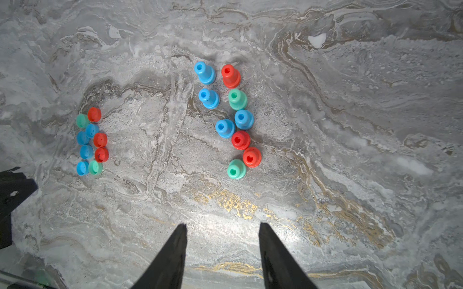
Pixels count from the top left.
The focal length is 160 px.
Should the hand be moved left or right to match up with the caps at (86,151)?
Left.
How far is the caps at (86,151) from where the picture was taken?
12.5 inches.
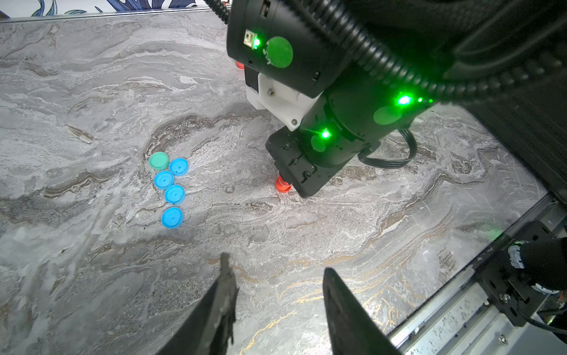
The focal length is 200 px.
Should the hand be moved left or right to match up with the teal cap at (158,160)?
Left.
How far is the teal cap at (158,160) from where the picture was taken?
11.8 inches.
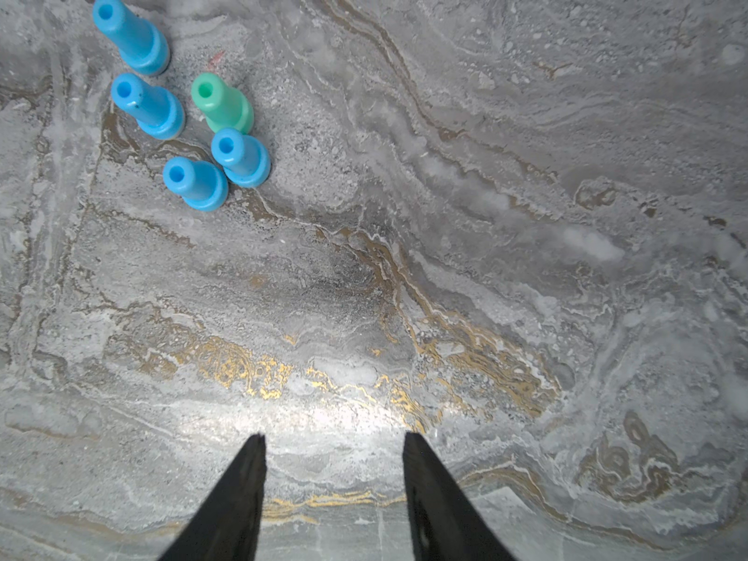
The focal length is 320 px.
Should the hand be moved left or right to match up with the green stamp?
Left.
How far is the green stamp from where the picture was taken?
6.3 inches.
